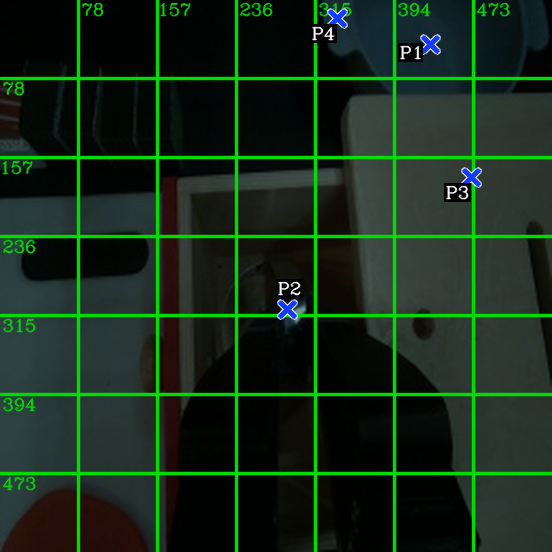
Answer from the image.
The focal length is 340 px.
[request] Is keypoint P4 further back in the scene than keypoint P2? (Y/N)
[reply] Y.
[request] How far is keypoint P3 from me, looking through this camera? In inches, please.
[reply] 5.3 inches.
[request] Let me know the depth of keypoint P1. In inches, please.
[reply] 10.5 inches.
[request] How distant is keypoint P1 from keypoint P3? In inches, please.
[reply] 6.9 inches.
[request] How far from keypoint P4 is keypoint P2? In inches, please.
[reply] 6.4 inches.
